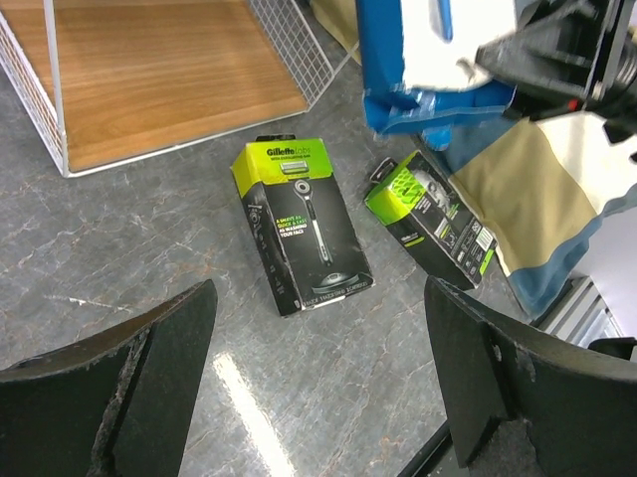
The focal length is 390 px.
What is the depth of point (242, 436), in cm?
36.1
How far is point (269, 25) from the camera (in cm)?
51.2
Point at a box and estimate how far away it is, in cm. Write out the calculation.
Position in the image: (313, 257)
Endpoints: (252, 235), (344, 203)
Apparent span = √((344 - 252)² + (235 - 203)²) = 97 px
Real span ≈ 10.7 cm
Distance from the camera = focal length × real span / apparent span = 390 × 10.7 / 97 = 43.0 cm
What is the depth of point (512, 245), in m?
0.62
